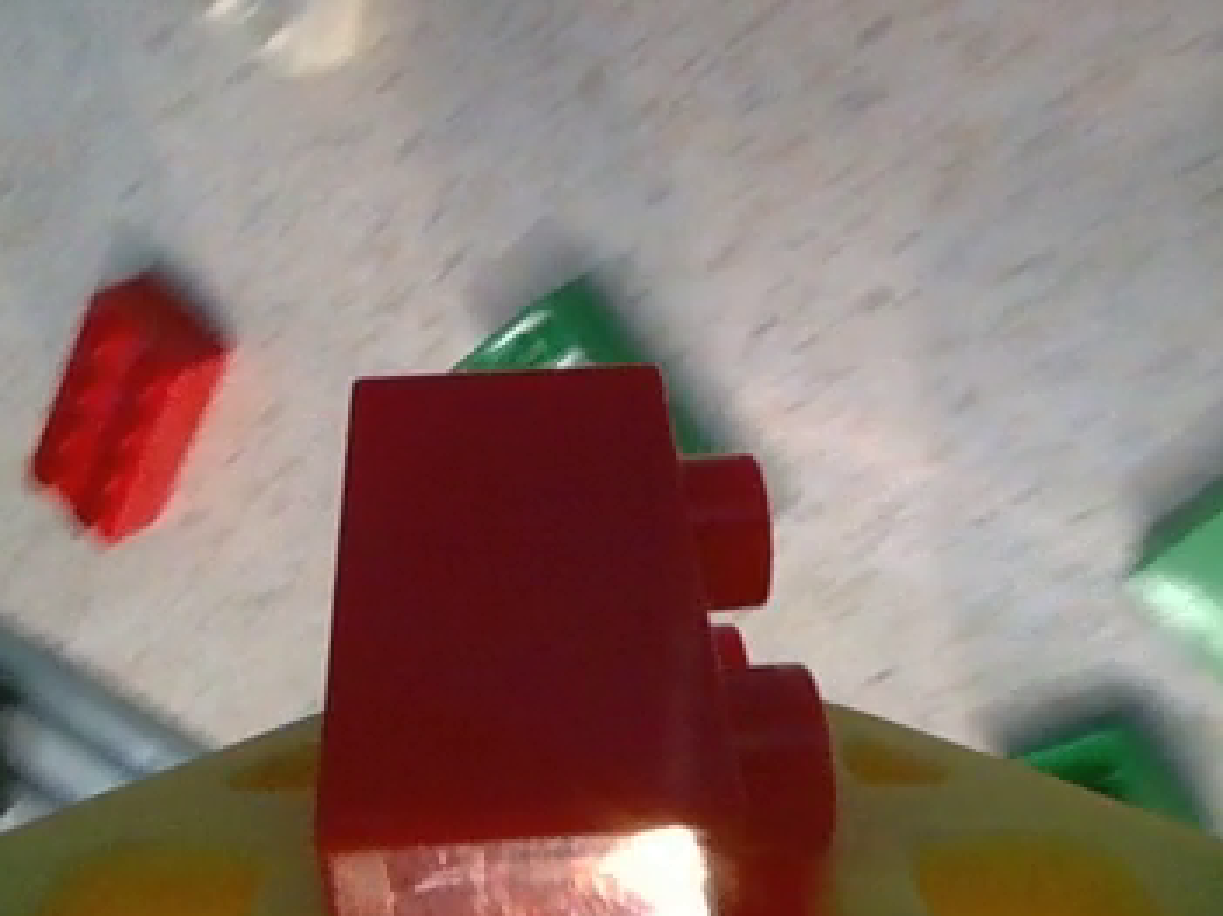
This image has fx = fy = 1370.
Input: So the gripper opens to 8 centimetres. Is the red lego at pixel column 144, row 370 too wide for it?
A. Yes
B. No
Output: B. No
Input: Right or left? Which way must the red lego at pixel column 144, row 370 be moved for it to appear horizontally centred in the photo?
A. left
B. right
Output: B. right
